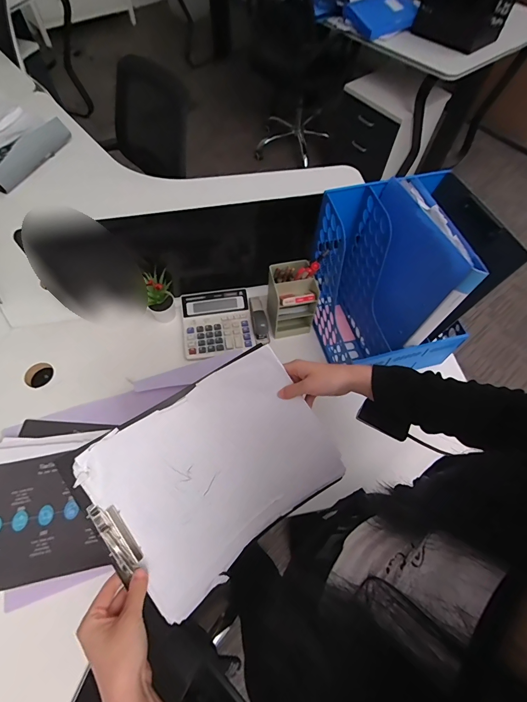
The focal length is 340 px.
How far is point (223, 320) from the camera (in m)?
0.767
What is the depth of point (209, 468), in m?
0.436
